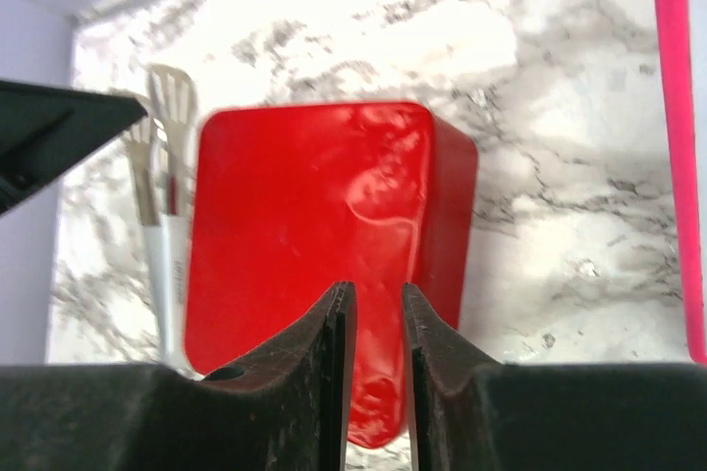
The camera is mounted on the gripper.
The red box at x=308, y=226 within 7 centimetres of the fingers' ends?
No
